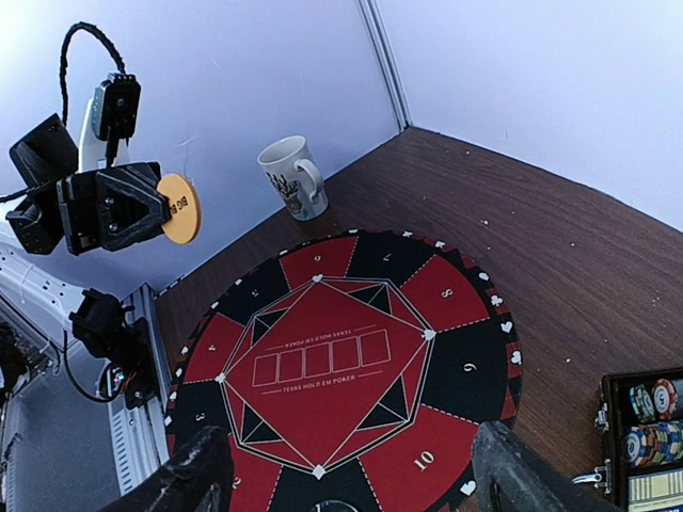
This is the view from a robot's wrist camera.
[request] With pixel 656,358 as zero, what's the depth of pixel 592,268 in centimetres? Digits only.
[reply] 11.3
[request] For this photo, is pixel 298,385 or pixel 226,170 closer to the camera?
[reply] pixel 298,385
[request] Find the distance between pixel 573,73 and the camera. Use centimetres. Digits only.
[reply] 41.3
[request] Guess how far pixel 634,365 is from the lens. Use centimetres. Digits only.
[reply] 29.3
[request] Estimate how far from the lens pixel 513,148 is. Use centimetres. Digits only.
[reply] 61.4
